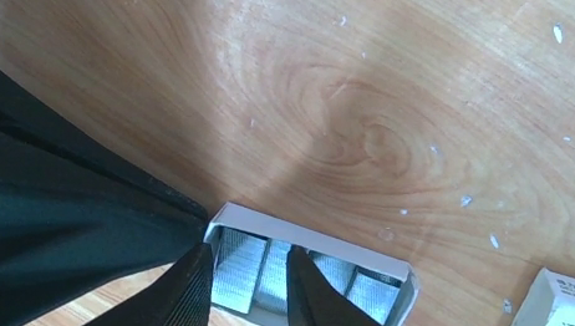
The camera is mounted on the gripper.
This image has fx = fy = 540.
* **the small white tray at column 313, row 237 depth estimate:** 6.0 inches.
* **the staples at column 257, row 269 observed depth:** 5.9 inches.
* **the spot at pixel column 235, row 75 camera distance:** 5.6 inches.
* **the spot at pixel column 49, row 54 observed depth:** 6.0 inches.
